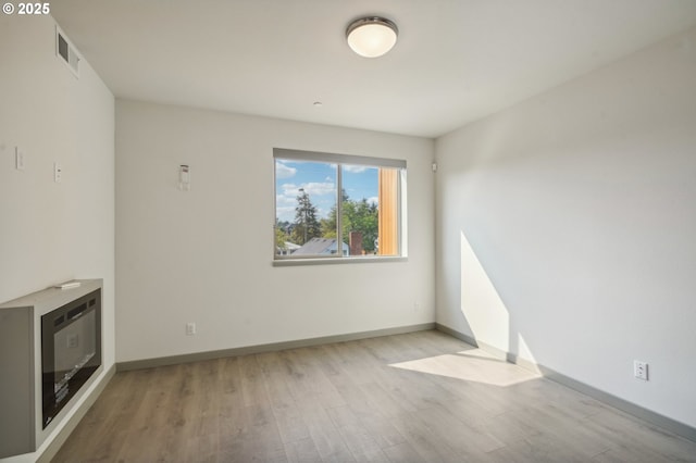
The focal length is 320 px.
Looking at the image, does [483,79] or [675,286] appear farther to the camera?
[483,79]

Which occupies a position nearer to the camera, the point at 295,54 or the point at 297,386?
the point at 295,54

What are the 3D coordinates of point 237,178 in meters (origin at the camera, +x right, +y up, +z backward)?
(-1.21, 0.58, -3.54)

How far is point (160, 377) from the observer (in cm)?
300

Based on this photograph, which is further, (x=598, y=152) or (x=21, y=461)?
(x=598, y=152)

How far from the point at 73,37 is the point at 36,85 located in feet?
2.01

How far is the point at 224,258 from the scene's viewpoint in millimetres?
3486

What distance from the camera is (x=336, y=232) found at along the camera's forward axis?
4133 millimetres

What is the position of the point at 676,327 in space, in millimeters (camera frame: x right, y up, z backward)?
(2194, -642, -2164)

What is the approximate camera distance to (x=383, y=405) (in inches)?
99.1

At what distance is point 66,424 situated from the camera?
2131mm

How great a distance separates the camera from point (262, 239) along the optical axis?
364 cm

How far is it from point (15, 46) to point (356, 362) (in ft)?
11.1

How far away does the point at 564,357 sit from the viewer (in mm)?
2854

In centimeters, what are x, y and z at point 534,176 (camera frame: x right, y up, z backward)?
(180, 53, -313)

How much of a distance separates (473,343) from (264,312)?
8.17 feet

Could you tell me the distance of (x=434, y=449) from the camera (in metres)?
2.00

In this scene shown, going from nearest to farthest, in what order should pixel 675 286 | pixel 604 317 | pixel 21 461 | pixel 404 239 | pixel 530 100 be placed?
1. pixel 21 461
2. pixel 675 286
3. pixel 604 317
4. pixel 530 100
5. pixel 404 239

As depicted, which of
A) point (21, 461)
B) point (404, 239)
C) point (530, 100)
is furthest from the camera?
point (404, 239)

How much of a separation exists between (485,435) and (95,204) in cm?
341

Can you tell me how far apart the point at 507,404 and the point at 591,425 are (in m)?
0.52

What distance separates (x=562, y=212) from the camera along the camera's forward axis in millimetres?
2875

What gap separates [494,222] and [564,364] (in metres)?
1.50
